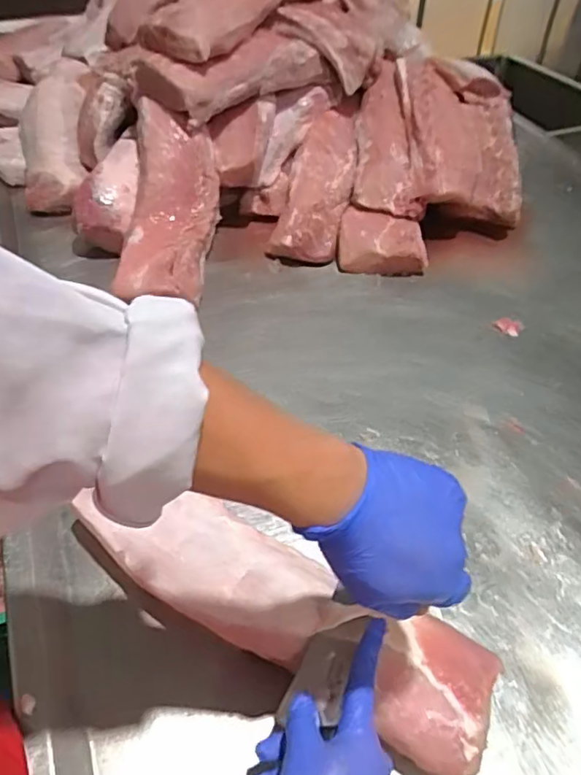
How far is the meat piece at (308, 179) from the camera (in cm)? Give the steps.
Edge pixels: (346, 98), (304, 262)
Real span ≈ 29.6 cm
Span in the image = √((346 - 304)² + (262 - 98)²) = 169 px
Focal length ≈ 580 px
Depth = focal length · real span / span in the image = 580 · 29.6 / 169 = 101.6 cm
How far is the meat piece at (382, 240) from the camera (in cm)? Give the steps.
Edge pixels: (337, 244), (425, 245)
Real span ≈ 14.5 cm
Span in the image = √((425 - 337)² + (245 - 244)²) = 88 px
Depth = focal length · real span / span in the image = 580 · 14.5 / 88 = 95.6 cm
